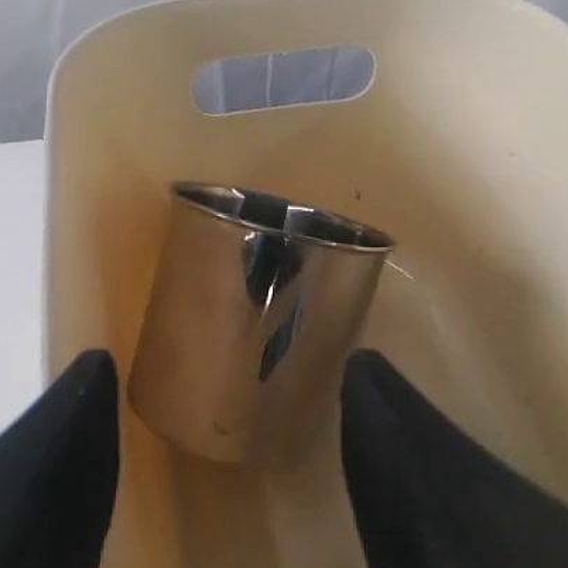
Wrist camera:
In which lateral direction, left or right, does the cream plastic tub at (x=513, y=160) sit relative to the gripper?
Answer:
right
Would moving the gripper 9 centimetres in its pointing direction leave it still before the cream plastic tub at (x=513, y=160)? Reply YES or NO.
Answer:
YES
